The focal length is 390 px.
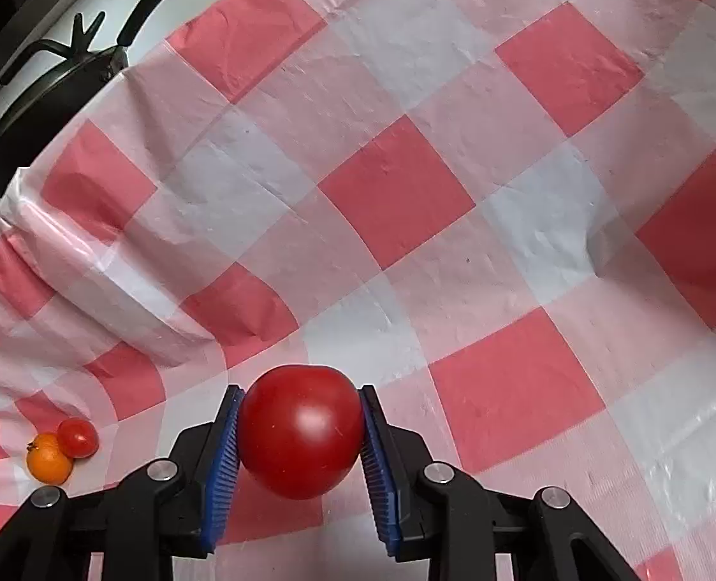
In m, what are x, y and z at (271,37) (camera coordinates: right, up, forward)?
(-0.033, 0.111, 0.142)

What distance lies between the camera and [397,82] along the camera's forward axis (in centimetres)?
16.2

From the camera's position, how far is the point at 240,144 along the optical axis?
0.165m

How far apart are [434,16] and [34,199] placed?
0.226 meters

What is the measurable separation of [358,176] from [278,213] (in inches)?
1.67

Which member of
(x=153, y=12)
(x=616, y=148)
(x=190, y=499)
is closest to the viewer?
(x=190, y=499)

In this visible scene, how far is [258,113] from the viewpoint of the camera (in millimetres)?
159

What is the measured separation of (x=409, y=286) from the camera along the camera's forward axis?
191mm

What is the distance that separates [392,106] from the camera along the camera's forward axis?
0.168 metres

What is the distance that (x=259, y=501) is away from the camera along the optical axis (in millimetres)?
151

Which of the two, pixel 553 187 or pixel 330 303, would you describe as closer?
pixel 553 187

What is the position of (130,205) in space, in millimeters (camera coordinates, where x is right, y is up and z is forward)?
(-113, 44, 171)

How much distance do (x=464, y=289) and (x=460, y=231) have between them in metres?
0.027

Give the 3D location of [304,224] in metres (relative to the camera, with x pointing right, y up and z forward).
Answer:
(-0.026, 0.033, 0.193)

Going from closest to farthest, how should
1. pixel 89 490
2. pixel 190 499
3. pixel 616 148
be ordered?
1. pixel 190 499
2. pixel 616 148
3. pixel 89 490

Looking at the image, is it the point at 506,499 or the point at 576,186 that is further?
the point at 576,186

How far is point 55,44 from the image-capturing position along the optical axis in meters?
0.341

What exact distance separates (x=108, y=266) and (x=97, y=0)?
719 millimetres

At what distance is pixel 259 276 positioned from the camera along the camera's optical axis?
20.5cm

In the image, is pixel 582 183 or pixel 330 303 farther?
pixel 330 303

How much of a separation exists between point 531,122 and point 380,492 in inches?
6.50

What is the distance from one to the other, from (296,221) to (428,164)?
0.071 m

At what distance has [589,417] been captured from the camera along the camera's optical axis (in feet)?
0.376
